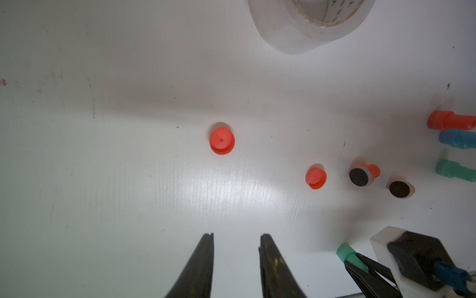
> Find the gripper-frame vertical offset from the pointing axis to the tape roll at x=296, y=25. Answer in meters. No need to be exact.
up 0.11
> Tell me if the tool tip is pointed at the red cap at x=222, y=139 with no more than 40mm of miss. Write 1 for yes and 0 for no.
1
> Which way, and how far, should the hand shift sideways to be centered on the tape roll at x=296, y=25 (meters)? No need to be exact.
right 0.04
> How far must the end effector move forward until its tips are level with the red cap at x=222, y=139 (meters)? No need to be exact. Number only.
0.10
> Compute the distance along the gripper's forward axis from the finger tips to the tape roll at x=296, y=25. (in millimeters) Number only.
86
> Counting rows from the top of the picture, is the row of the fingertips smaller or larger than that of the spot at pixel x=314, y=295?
smaller
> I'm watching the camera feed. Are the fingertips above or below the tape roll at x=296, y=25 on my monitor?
below
